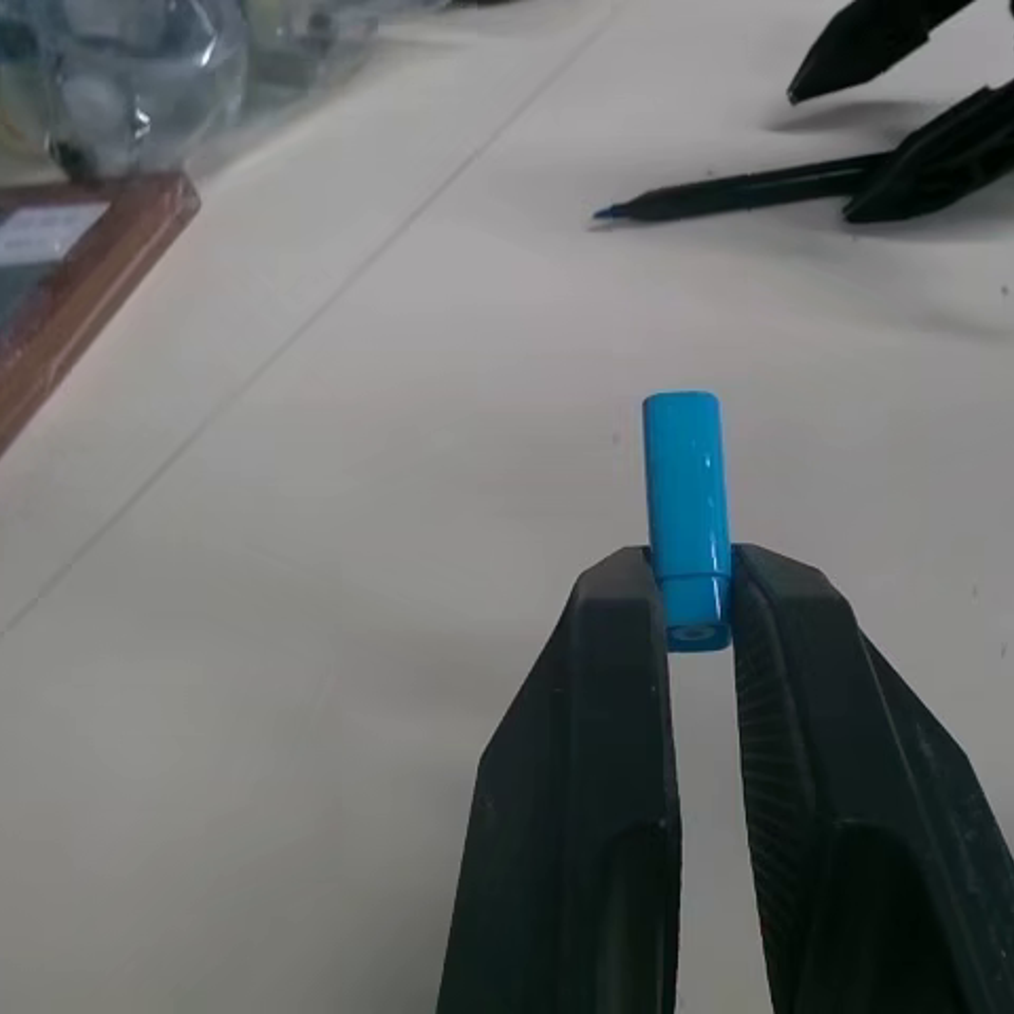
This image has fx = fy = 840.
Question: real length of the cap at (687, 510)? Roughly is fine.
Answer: My estimate is 33 mm.

